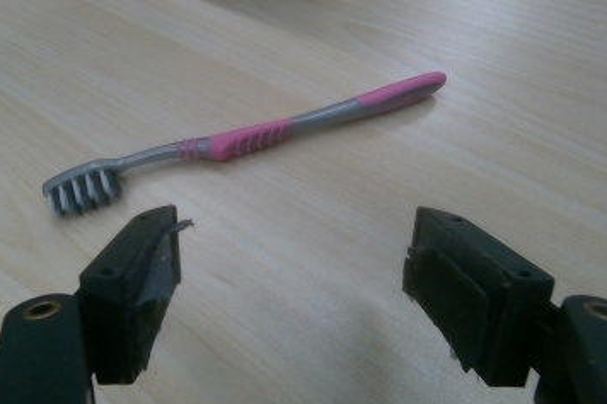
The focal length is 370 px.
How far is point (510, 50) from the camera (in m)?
0.190
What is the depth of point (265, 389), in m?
0.115
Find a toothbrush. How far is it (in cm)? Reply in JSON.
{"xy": [84, 190], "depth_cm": 14.9}
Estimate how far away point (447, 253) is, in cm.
8.1
